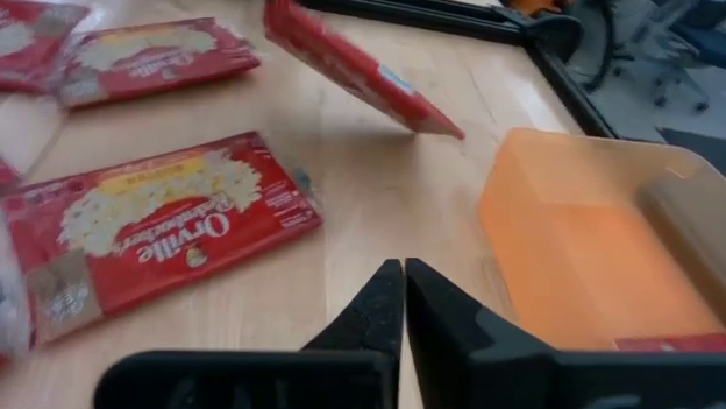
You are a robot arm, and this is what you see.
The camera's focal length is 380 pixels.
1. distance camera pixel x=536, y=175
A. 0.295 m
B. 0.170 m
A
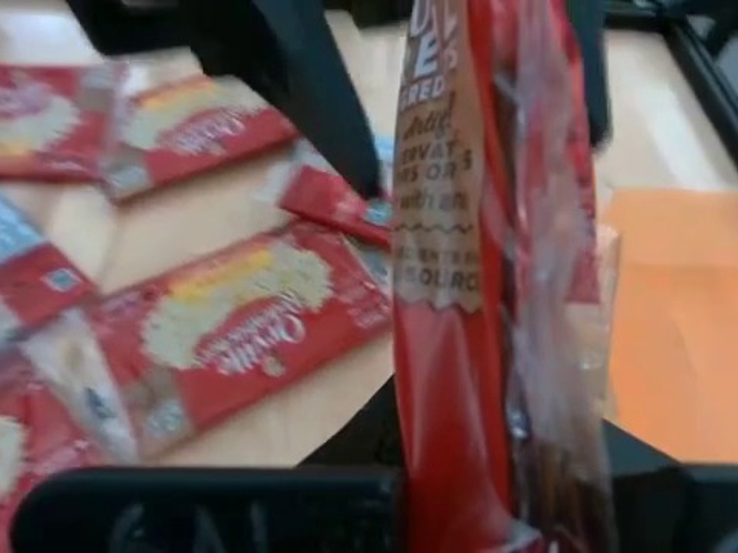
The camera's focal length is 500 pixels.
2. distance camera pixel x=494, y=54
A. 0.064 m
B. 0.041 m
A
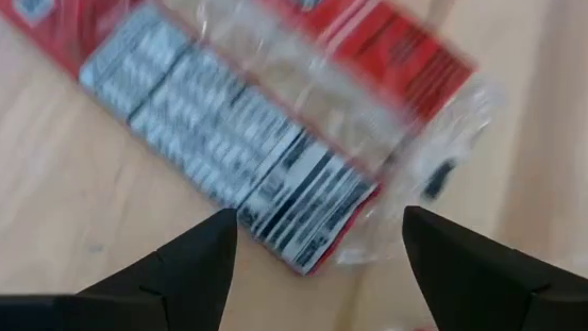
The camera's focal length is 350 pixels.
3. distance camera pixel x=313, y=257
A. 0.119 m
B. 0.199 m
A
